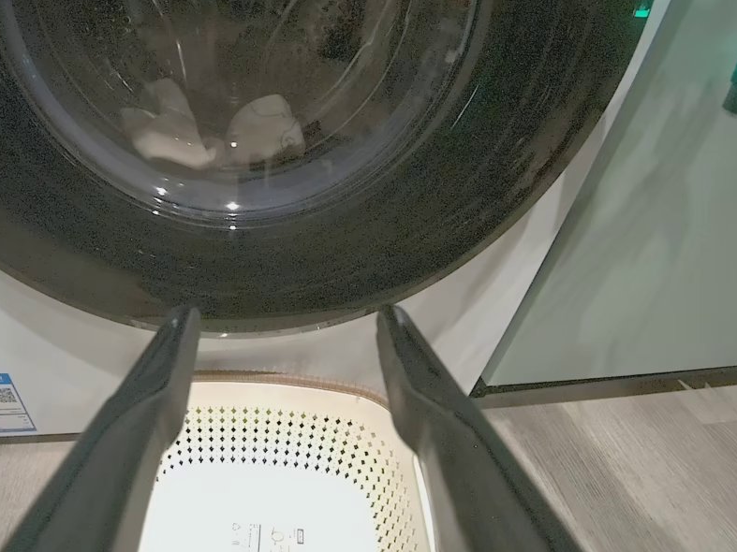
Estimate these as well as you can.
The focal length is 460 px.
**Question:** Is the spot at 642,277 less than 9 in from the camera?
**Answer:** no

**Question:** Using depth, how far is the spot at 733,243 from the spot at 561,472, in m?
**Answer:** Somewhere around 0.338 m.

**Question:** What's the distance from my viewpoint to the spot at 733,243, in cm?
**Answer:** It's roughly 55.5 cm from the lens.

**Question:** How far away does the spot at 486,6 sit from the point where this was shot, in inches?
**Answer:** I'd estimate 11.4 in.

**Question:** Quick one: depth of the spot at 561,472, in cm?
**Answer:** Roughly 64.5 cm from the viewpoint.

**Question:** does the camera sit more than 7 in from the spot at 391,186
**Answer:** yes

